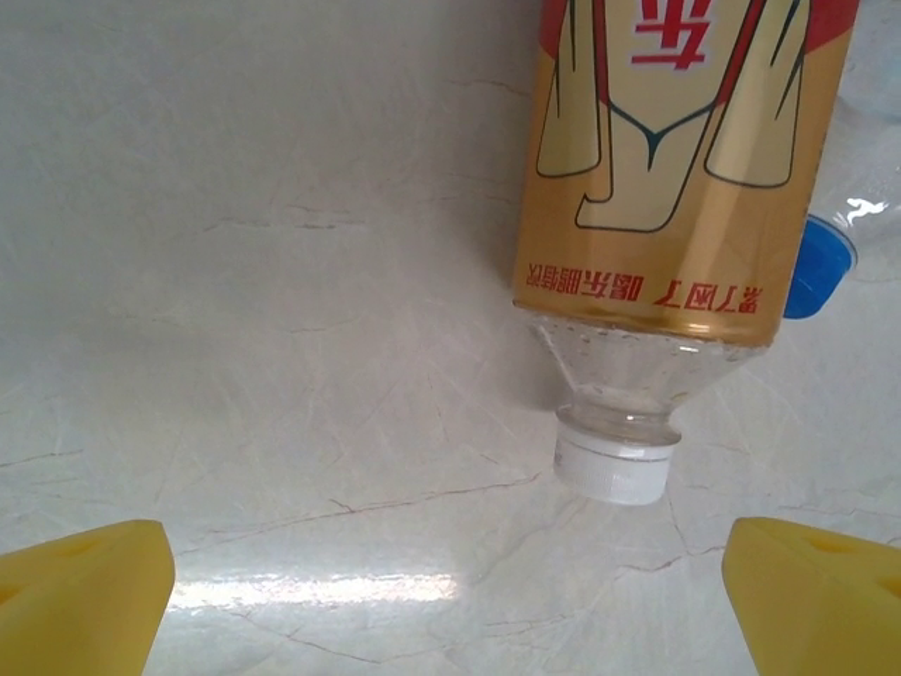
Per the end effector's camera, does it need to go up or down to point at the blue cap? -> up
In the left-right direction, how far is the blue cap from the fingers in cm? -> right by 10.5
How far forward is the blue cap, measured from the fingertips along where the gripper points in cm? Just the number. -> 7.8
